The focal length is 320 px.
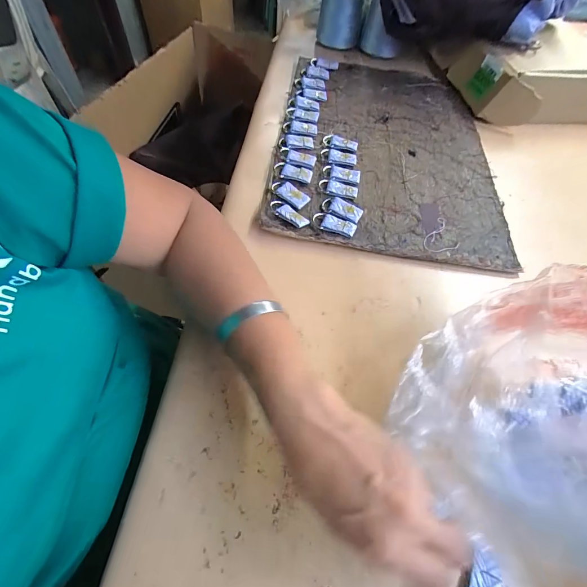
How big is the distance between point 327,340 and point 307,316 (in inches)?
1.24

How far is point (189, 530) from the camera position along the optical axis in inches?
8.59

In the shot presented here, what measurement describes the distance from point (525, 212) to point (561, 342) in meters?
0.237

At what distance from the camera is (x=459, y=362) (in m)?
0.254

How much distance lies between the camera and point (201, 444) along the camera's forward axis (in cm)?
24.6

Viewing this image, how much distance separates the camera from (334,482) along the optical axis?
176mm

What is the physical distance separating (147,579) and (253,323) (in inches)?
6.82

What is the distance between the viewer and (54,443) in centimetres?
19.5

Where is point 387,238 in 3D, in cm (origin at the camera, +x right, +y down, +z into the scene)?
(10.6, -6.2, 36.1)

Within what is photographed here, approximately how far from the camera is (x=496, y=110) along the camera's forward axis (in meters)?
0.490

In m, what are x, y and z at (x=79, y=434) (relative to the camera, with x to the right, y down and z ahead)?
(-0.142, 0.093, 0.213)

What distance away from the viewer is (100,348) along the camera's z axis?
0.233 metres

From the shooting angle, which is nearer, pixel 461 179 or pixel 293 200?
pixel 293 200

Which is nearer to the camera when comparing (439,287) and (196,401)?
(196,401)

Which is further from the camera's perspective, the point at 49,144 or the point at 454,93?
the point at 454,93

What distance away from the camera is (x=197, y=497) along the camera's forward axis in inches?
8.98

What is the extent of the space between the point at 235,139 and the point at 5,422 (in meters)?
0.738

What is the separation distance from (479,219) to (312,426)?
334 millimetres

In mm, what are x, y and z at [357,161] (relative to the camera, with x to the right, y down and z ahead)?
(85, -175, 428)

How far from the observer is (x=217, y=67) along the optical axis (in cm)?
100.6

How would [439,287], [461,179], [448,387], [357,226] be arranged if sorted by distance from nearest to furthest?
[448,387], [439,287], [357,226], [461,179]

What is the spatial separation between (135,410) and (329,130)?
423 millimetres

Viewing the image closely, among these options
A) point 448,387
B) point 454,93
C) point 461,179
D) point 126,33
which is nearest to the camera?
point 448,387
